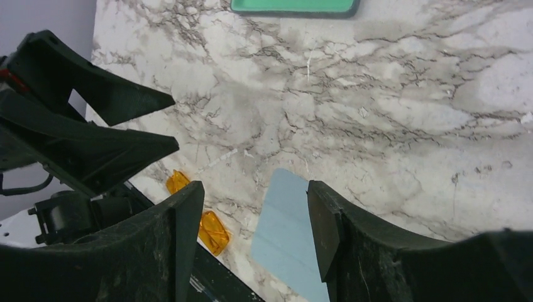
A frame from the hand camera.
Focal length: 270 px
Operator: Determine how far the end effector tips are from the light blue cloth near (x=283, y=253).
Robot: 22.3cm.
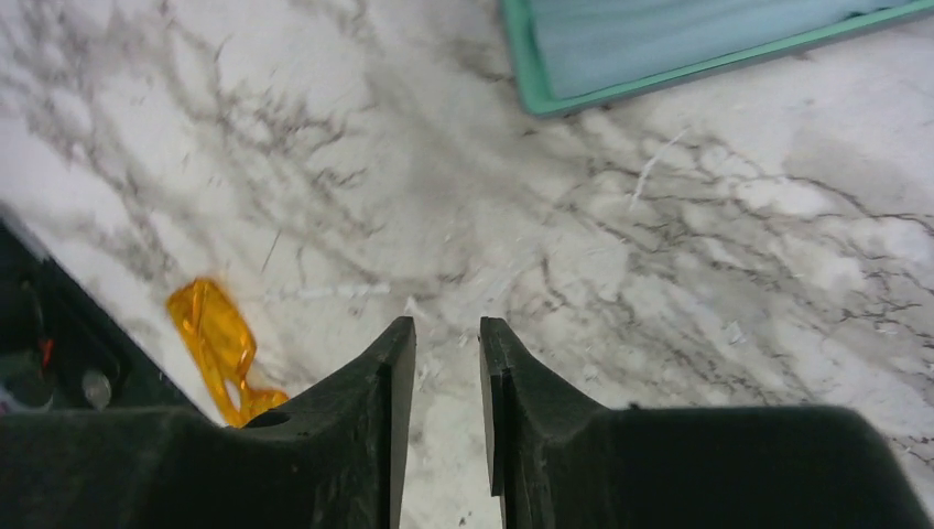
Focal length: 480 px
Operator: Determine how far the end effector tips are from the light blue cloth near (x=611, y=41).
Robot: 14.9cm.
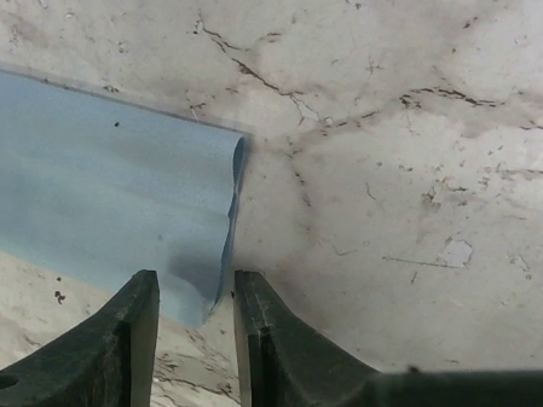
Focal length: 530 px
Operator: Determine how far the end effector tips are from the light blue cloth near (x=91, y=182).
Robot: 4.4cm.
